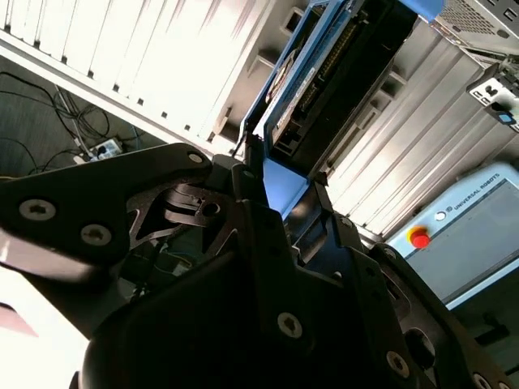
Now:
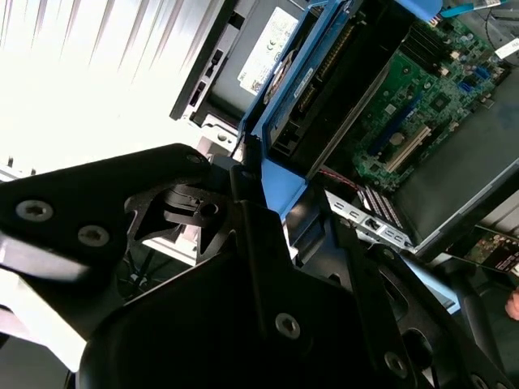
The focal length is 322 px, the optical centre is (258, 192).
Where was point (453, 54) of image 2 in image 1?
out of view
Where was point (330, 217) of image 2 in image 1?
on the gripper
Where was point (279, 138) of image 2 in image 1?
moved
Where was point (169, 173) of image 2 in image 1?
on the gripper
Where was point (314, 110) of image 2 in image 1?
moved
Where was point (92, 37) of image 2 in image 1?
out of view
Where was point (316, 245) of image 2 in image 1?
on the gripper
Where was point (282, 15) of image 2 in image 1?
out of view
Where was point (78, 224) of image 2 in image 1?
on the gripper
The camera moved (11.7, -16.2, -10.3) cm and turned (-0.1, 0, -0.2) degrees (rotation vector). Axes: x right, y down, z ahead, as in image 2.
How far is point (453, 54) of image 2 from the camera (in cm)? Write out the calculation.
Match in image 1: out of view, so can't triangulate
Depth by eye ~ 40.3 cm
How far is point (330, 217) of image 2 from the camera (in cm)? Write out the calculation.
Match in image 1: it moves with the camera, so can't triangulate
Depth by eye ~ 12.2 cm
